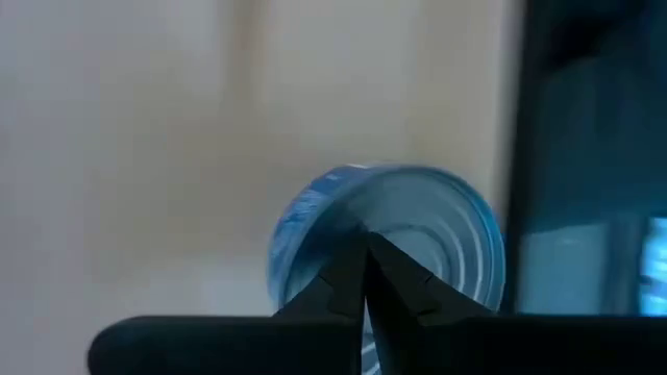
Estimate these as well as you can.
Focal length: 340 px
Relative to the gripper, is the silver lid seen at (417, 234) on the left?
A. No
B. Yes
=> A
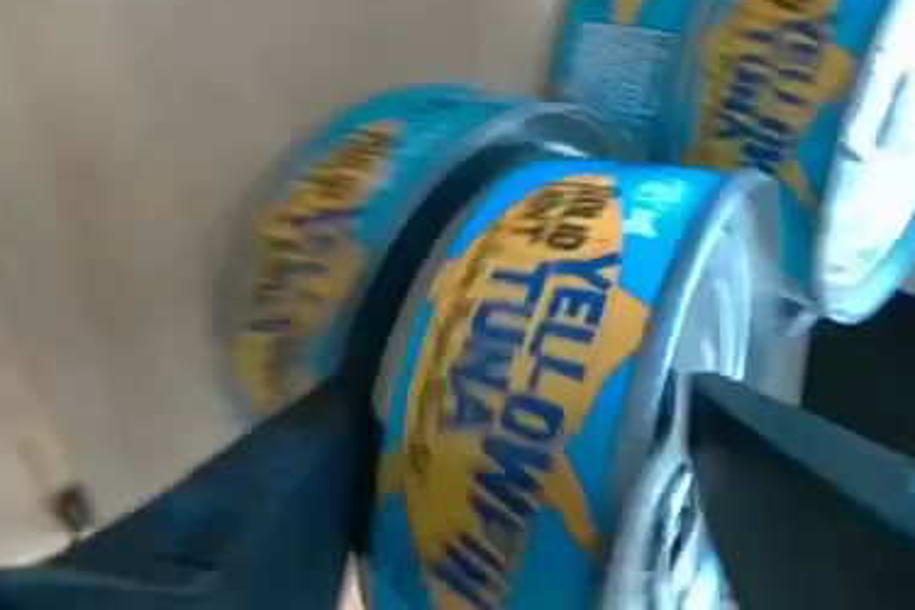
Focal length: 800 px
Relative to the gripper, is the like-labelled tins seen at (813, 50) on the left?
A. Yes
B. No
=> B
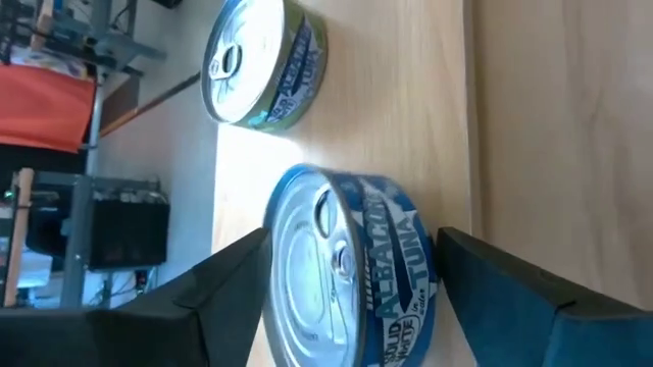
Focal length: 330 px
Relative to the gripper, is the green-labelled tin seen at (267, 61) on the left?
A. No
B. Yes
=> B
